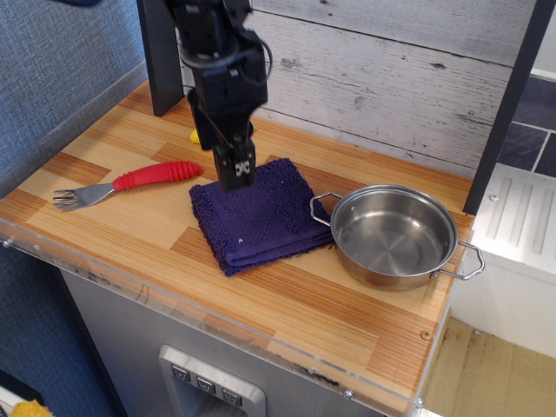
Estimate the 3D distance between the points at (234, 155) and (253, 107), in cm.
3.8
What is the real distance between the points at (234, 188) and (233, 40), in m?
0.113
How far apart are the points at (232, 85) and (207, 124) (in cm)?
7.4
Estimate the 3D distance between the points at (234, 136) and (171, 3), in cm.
9.4
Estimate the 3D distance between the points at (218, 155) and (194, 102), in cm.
6.1
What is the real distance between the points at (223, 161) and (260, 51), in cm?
8.0
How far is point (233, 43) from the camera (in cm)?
35.7
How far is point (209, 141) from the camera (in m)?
0.451
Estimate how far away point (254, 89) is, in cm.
38.2
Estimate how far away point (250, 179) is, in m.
0.417
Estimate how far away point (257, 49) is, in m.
0.360
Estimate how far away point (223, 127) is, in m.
0.370
